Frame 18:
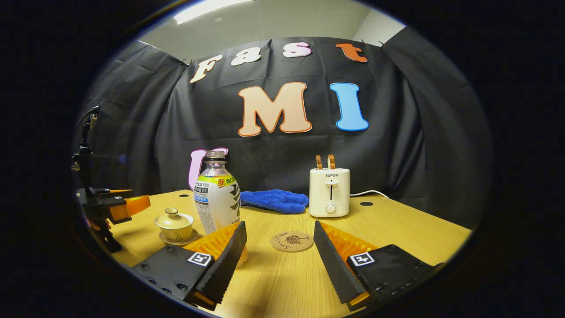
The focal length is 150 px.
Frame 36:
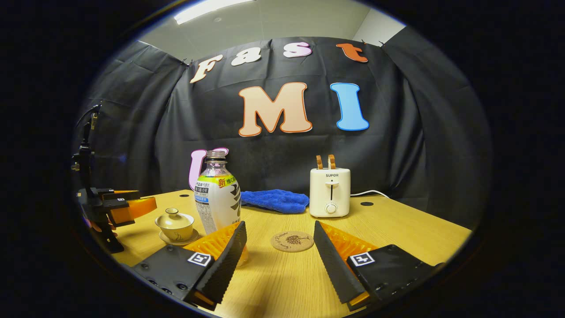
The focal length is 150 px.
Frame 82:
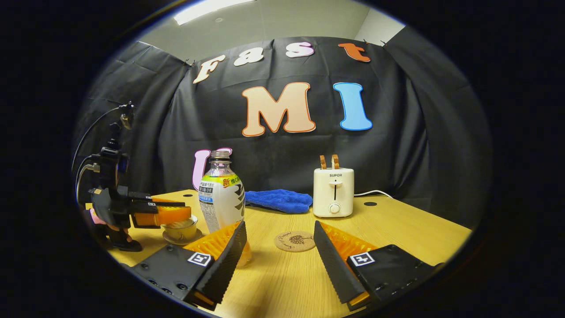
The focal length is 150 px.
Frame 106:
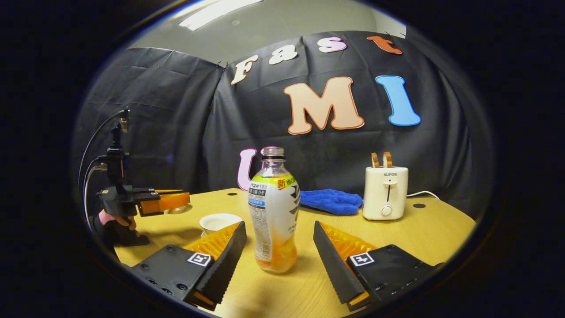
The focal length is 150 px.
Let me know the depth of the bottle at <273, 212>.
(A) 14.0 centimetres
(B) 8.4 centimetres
(A) 14.0 centimetres

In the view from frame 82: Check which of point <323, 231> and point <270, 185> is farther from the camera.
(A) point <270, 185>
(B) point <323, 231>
(A) point <270, 185>

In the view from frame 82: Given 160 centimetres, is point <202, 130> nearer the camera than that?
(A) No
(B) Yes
(B) Yes

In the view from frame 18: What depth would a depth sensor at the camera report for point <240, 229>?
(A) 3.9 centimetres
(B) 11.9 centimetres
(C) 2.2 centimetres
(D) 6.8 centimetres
(B) 11.9 centimetres

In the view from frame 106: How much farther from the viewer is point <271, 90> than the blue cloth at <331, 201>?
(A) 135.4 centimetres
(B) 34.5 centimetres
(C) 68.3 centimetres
(B) 34.5 centimetres

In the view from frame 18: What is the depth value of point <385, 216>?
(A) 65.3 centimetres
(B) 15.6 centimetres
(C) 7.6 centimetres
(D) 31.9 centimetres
(D) 31.9 centimetres

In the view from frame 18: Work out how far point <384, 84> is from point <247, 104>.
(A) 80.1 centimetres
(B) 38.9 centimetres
(A) 80.1 centimetres

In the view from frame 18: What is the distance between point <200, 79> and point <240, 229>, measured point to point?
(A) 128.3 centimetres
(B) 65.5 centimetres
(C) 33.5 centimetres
(A) 128.3 centimetres

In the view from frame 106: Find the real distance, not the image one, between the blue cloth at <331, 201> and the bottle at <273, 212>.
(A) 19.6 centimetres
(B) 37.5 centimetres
(B) 37.5 centimetres

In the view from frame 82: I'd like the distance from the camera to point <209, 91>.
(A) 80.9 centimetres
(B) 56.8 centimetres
(A) 80.9 centimetres

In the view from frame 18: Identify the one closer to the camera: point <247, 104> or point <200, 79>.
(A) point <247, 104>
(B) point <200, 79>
(A) point <247, 104>

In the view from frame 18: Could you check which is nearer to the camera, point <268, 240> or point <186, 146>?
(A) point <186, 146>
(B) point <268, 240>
(B) point <268, 240>

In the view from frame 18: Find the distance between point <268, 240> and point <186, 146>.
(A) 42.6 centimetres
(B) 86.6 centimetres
(B) 86.6 centimetres

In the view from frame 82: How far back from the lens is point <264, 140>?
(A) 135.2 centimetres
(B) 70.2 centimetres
(B) 70.2 centimetres

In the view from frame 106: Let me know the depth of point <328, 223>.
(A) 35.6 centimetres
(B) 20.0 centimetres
(A) 35.6 centimetres

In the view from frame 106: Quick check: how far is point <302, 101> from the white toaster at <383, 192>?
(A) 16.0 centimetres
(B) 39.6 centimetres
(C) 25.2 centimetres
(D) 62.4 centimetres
(D) 62.4 centimetres

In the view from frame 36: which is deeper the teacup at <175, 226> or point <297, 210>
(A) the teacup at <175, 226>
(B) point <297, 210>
(B) point <297, 210>

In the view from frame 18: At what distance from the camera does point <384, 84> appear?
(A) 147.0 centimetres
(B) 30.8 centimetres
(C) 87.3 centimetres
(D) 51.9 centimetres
(D) 51.9 centimetres

